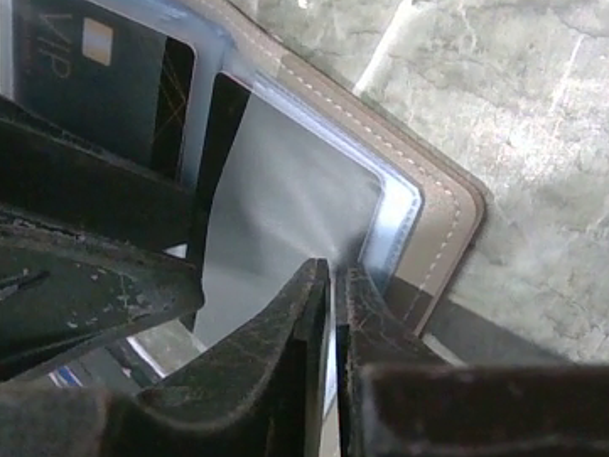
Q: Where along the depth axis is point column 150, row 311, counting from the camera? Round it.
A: 16 cm
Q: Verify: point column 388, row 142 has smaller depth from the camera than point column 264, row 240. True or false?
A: True
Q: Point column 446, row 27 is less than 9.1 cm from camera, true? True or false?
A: False
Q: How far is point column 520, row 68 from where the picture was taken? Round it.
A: 11 cm
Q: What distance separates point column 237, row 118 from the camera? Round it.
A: 16 cm
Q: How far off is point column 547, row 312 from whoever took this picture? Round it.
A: 12 cm
